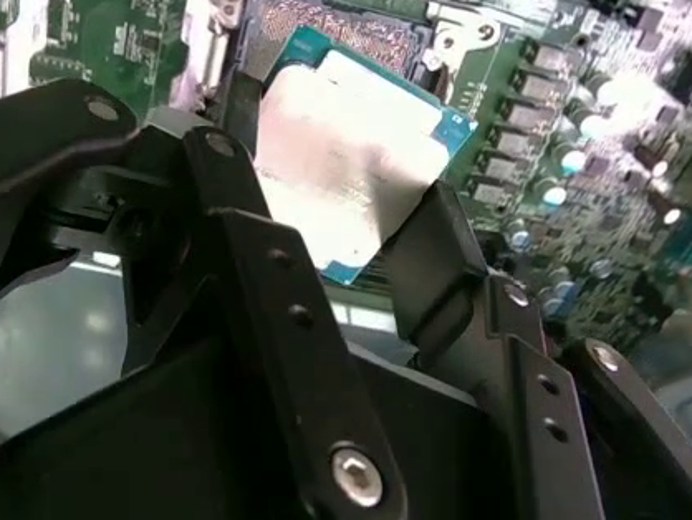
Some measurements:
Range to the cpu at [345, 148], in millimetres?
About 146 mm.
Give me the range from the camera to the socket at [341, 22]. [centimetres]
About 20.2 cm.
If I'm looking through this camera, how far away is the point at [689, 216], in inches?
About 10.1 in.
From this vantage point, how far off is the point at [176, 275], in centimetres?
About 9.8 cm.
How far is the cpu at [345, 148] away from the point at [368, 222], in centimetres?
About 2.1 cm.
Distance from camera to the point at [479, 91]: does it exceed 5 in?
Yes.
